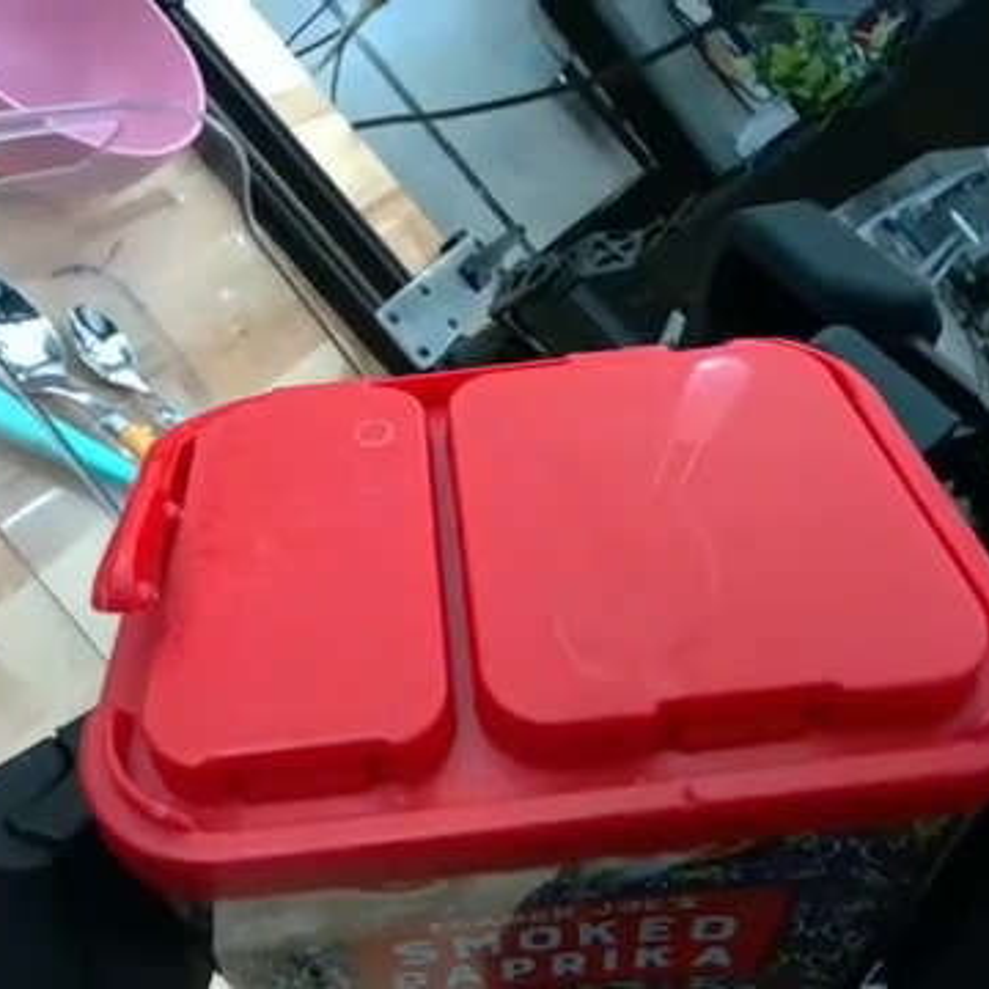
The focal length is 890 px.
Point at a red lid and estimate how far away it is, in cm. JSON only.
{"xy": [572, 608], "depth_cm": 6.2}
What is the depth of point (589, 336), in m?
0.515
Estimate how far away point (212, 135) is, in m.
0.571
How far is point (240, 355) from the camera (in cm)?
51.4
